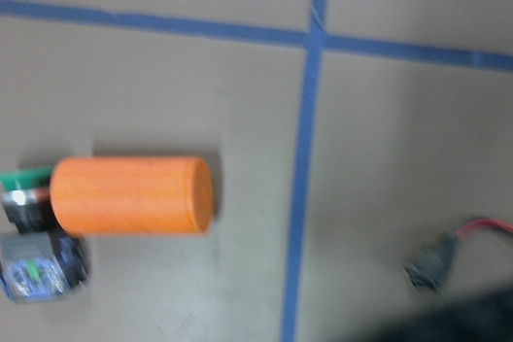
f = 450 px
To bring the orange cylinder to the horizontal middle of the image, push it to the right.
The displacement taking the green cap located at 31,179 to the orange cylinder located at 102,194, expressed in the camera's left/right, up/down and forward/back, is 5.6 cm to the right, 1.2 cm down and 2.3 cm back.
